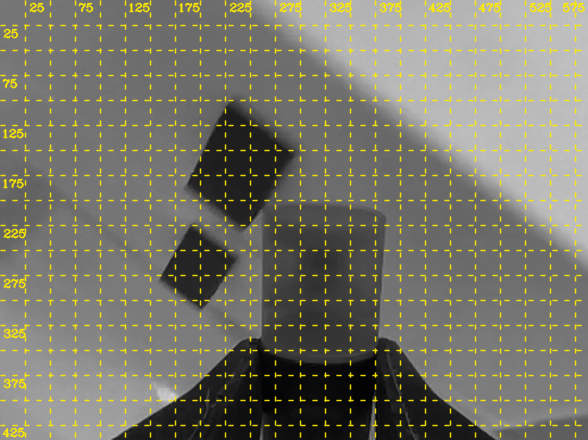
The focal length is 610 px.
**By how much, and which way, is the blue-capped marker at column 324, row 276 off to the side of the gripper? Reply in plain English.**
Around 0.1 in right.

